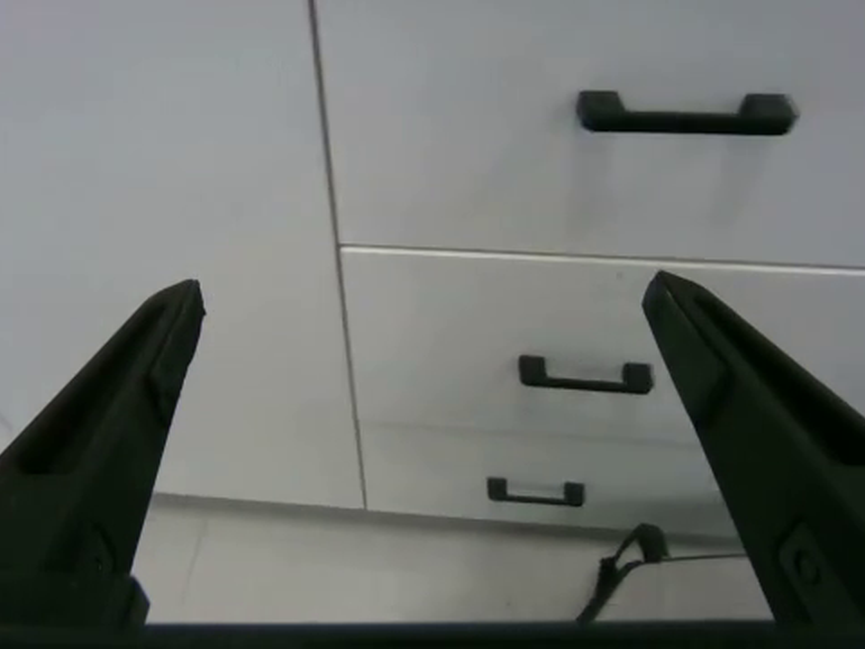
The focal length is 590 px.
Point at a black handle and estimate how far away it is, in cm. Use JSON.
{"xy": [766, 118], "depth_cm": 27.8}
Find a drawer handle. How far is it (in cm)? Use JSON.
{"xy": [637, 381], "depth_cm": 44.1}
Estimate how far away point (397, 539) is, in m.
0.734
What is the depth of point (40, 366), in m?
0.503
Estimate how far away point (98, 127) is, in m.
0.323
